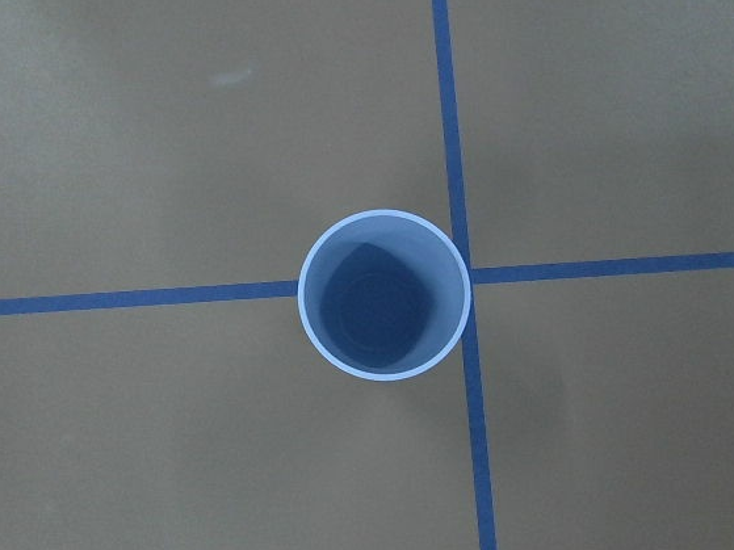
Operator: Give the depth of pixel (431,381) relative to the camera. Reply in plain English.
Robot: The depth is 0.382 m.
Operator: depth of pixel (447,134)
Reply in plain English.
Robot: Looks like 0.401 m.
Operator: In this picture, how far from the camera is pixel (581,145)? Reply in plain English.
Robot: The camera is 0.401 m from pixel (581,145).
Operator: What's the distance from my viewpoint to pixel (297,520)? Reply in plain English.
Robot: Maybe 0.371 m.
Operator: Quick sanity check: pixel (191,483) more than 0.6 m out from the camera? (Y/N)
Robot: N
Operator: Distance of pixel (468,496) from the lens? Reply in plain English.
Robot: 0.373 m, roughly.
